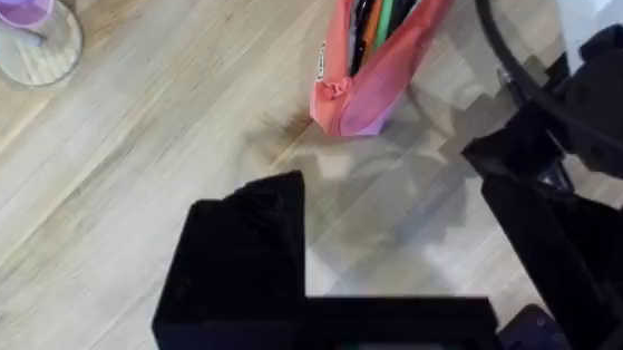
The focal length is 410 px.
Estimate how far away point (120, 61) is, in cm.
45.3
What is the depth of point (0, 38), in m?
0.454
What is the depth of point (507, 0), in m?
0.422
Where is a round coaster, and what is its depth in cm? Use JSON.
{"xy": [41, 65], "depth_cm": 45.1}
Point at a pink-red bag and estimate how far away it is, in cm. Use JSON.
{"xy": [353, 100], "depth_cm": 35.3}
